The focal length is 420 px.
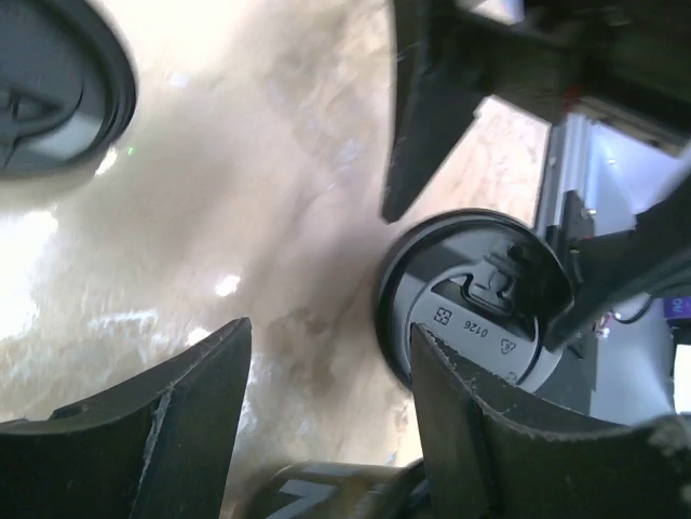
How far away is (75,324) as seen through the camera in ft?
0.517

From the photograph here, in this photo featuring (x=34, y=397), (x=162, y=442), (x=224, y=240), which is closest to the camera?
(x=162, y=442)

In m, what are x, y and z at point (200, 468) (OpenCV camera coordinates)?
(-0.036, 0.048, 0.097)

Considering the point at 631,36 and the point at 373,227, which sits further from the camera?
the point at 373,227

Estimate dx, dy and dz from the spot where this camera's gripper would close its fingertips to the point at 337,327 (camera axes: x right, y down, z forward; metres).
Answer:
(0.000, 0.012, 0.095)

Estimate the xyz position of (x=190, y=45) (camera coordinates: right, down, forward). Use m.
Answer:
(-0.082, -0.109, 0.211)

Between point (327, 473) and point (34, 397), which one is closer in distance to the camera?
point (34, 397)

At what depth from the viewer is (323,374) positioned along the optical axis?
0.757 ft

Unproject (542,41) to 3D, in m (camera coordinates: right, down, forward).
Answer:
(0.065, -0.076, 0.143)

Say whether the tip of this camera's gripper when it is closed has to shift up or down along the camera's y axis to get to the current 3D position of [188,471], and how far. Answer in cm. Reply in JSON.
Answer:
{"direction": "down", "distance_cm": 2.1}

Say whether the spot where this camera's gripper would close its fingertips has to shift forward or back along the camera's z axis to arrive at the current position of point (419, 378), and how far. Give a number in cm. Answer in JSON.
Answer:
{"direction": "back", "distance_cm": 1.9}

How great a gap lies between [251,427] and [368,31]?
28.1 centimetres

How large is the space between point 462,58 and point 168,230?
0.476 feet

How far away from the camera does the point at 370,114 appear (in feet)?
0.975

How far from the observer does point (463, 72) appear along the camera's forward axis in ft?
0.573

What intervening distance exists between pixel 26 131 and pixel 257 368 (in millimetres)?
134

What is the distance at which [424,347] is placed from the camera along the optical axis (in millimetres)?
122

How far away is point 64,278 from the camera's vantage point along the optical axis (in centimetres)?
15.8

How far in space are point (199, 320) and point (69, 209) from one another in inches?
2.68

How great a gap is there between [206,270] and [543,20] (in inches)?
6.65

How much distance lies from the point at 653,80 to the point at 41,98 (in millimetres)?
211

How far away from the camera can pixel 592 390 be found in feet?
1.500

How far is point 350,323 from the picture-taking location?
25.0 centimetres

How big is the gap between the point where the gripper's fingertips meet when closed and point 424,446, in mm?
49

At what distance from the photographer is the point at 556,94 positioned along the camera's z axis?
0.162 m

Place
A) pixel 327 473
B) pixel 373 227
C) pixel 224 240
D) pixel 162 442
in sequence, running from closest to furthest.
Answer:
1. pixel 162 442
2. pixel 327 473
3. pixel 224 240
4. pixel 373 227
